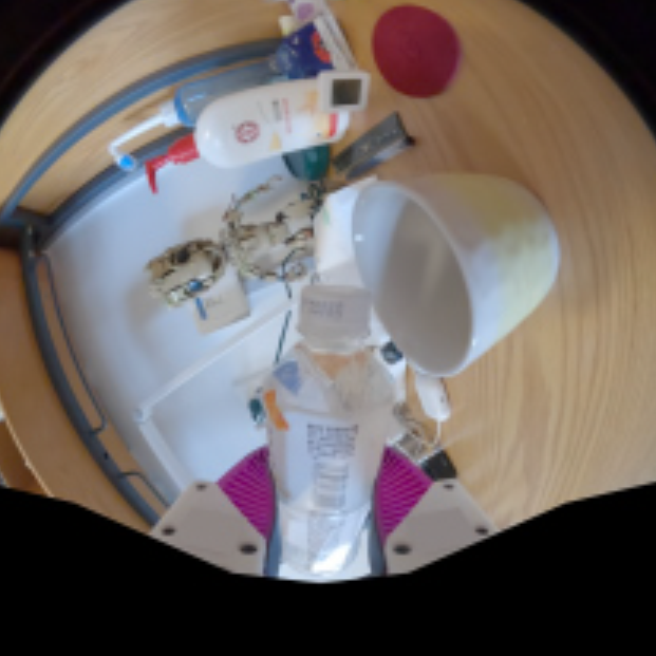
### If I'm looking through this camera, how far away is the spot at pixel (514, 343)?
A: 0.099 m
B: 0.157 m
B: 0.157 m

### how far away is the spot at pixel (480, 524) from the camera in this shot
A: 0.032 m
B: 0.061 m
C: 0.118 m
B: 0.061 m

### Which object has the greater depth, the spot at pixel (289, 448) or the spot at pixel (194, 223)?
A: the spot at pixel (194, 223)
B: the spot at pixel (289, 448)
A: the spot at pixel (194, 223)

